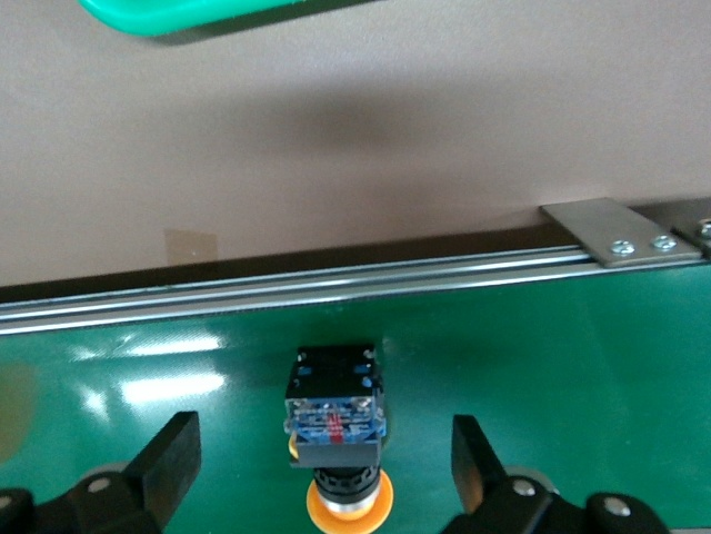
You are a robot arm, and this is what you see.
[request] For this image, determine the depth of the yellow button near (337, 428). Report lengths in mm. Just the number.
[reply] 168
[request] How far is it from the yellow button near (337, 428) over to the surface at (392, 220)? Report lengths in mm. Just the number.
[reply] 107
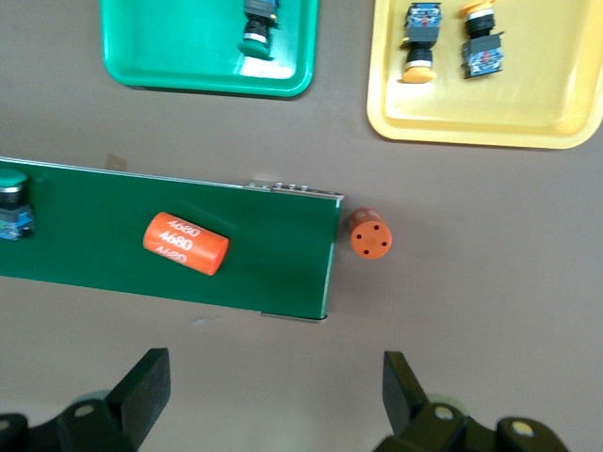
[request] For this image, determine the depth of the surface at (362, 364). Report lengths in mm. Just the number.
[reply] 539
[request] How far is it from the green tray near (208, 80) over to the surface at (457, 259)? Report lengths in mm. Just the number.
[reply] 395
